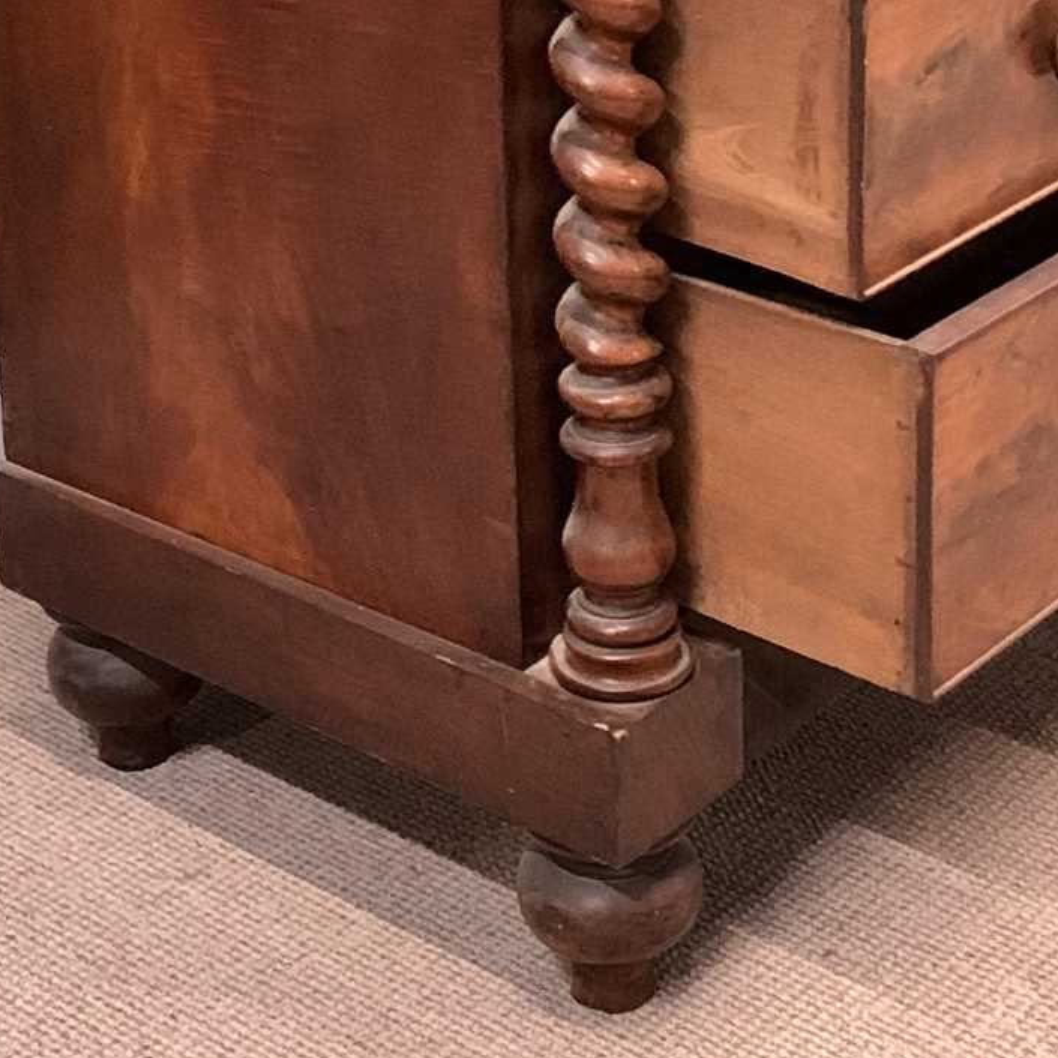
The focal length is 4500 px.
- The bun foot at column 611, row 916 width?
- approximately 0.4 feet
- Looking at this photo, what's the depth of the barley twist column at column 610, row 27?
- approximately 9.3 feet
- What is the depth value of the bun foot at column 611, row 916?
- approximately 9.8 feet
